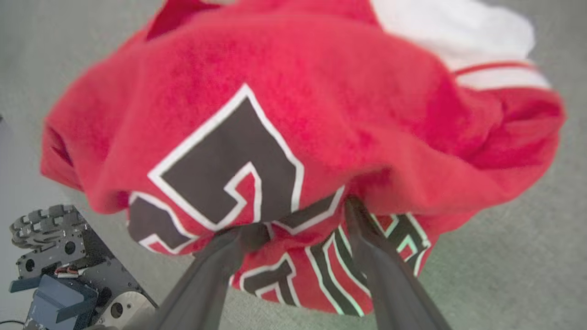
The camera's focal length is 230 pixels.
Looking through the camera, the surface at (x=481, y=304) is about 115 mm away.
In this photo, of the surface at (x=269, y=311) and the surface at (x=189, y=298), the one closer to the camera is the surface at (x=189, y=298).
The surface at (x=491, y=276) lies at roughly 115 mm from the camera.
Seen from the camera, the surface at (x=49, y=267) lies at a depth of 416 mm.
